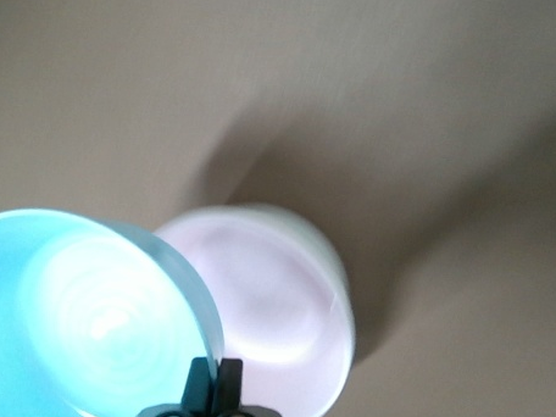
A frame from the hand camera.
Question: what depth is the spot at column 457, row 171 at
Use meters. Roughly is fine.
Answer: 0.22

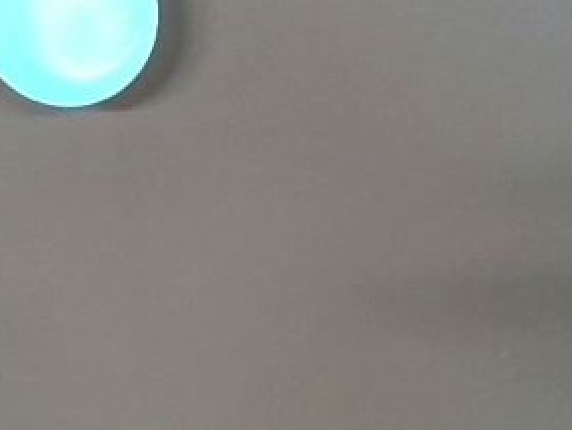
Question: what depth is the spot at column 508, row 224 at
Use meters. Roughly is fine.
Answer: 0.57

